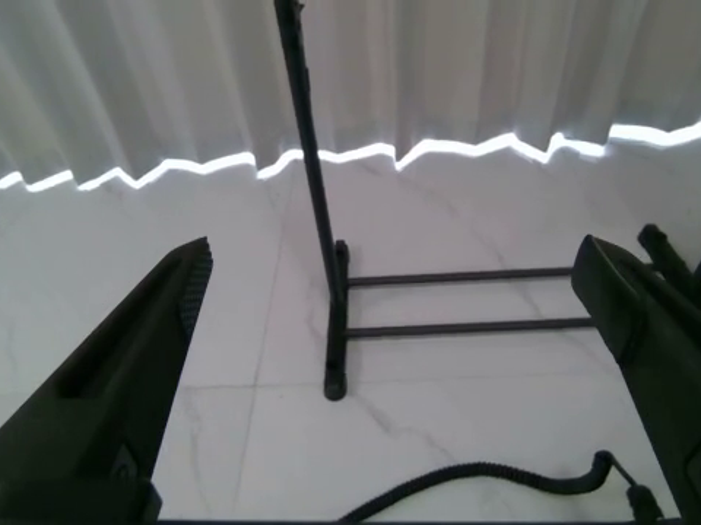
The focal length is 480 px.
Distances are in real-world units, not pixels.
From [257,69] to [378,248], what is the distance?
599 mm

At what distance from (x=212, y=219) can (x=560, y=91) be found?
39.20 inches

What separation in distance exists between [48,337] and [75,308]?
8.3 centimetres

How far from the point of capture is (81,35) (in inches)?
47.60

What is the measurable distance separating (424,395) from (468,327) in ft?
0.576

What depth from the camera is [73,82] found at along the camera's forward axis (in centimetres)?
129.7

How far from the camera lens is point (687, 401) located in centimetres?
13.4

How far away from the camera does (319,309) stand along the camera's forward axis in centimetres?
101.1

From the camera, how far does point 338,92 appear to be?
1.307m

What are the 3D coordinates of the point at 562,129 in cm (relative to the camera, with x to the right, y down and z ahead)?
(61.4, -38.6, 134.3)

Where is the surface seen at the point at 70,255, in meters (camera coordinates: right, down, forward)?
(-0.715, -0.017, 1.206)

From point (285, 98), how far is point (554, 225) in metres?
0.791

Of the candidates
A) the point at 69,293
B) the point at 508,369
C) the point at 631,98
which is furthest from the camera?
the point at 631,98

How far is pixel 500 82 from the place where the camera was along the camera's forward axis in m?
1.277

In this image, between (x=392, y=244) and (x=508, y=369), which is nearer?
(x=508, y=369)

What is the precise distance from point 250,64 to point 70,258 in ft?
2.251

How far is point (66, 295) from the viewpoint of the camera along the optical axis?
1104mm

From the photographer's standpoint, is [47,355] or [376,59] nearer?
[47,355]

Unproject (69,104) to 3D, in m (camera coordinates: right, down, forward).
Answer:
(-0.793, -0.448, 1.328)

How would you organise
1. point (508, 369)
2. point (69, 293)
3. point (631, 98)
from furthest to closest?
point (631, 98)
point (69, 293)
point (508, 369)

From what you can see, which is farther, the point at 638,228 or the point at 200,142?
the point at 200,142

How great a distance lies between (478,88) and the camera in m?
1.276

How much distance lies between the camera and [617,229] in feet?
3.644
